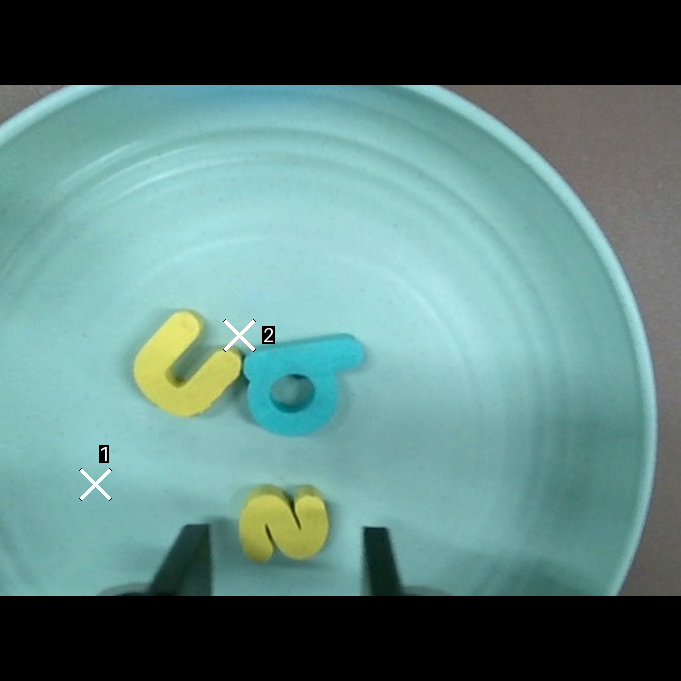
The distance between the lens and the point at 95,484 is 159 mm.
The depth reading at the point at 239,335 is 159 mm.
